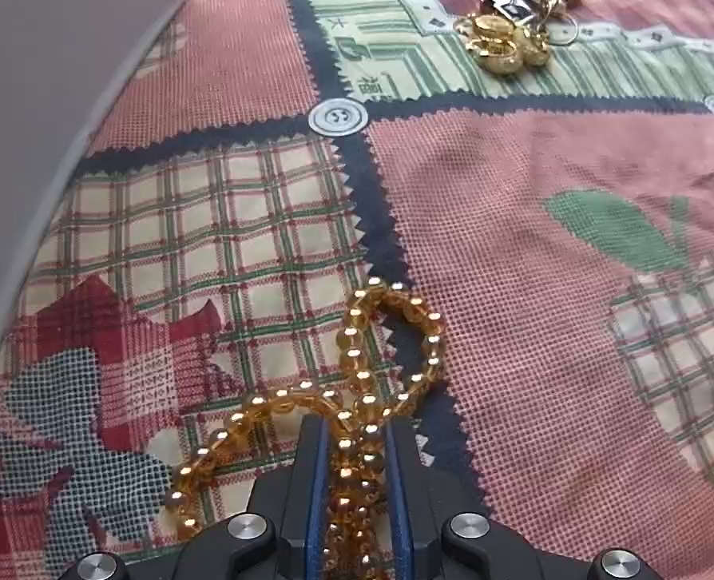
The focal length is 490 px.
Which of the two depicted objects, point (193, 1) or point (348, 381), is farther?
point (193, 1)

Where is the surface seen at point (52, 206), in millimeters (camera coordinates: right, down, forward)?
(-110, -31, 153)

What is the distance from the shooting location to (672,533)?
0.12 meters

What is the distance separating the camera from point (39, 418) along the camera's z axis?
12.1cm

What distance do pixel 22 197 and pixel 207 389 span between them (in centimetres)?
9.0

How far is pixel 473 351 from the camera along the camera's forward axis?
147 mm

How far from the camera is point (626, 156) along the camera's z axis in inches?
7.81

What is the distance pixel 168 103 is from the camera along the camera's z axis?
0.18 metres

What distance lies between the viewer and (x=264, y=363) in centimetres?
13.8

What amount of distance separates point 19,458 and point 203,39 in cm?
19.4

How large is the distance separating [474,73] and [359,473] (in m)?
0.18

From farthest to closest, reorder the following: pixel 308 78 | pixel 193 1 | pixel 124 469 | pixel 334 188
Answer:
pixel 193 1
pixel 308 78
pixel 334 188
pixel 124 469

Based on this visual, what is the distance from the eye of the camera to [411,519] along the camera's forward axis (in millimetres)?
79

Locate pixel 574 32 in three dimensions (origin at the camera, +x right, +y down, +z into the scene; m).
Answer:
(0.129, -0.154, 0.244)

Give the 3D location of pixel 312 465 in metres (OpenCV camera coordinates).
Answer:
(-0.009, 0.035, 0.095)

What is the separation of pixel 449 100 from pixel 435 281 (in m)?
0.09

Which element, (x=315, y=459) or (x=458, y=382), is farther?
(x=458, y=382)

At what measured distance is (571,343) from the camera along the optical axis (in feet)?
0.50

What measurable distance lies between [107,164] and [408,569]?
16.8cm

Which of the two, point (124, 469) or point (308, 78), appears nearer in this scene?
point (124, 469)

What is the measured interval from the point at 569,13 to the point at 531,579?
311mm

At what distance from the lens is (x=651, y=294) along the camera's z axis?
0.16 meters

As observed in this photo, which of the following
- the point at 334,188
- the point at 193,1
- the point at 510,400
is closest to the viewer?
the point at 510,400
